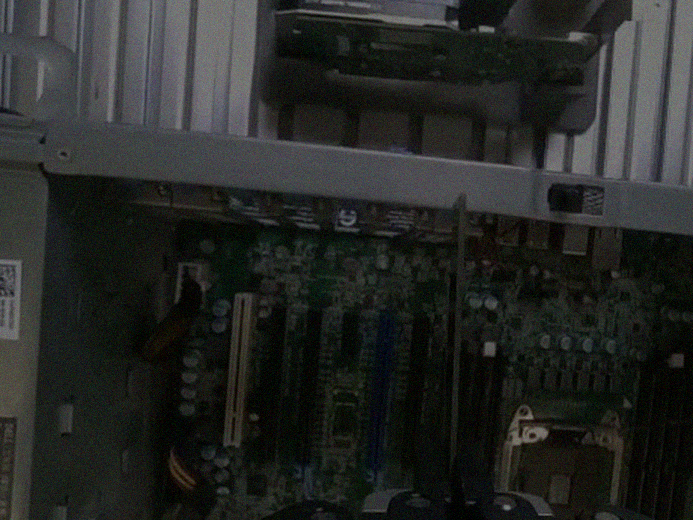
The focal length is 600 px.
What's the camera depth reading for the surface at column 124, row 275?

0.276 meters

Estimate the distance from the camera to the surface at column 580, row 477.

0.351 meters

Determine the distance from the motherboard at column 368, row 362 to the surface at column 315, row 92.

0.165 meters

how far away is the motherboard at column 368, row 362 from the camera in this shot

0.350 meters

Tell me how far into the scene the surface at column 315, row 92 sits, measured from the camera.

0.365 meters

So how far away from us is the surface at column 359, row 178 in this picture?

0.198 meters

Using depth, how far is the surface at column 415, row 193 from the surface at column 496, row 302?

0.164 meters

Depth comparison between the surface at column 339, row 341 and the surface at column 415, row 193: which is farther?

the surface at column 339, row 341

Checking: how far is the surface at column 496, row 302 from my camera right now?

0.342 meters

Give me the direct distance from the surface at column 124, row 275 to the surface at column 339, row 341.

0.127 meters

